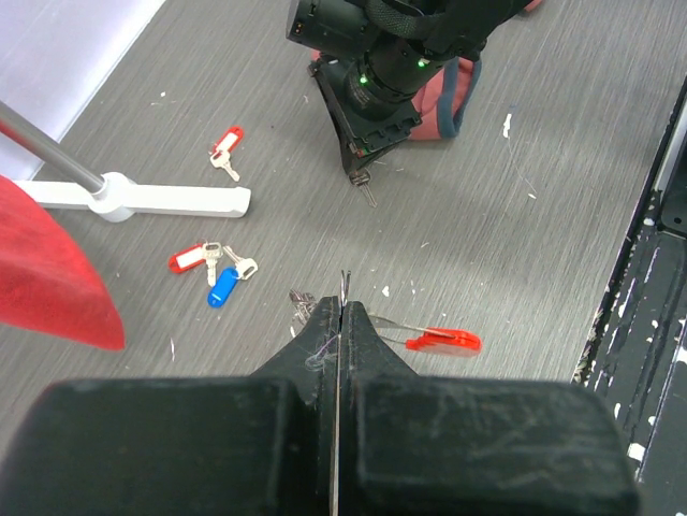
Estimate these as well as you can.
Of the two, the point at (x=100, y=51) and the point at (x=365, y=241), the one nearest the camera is the point at (x=365, y=241).
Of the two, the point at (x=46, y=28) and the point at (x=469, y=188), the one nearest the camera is the point at (x=469, y=188).
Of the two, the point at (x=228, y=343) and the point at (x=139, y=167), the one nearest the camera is the point at (x=228, y=343).
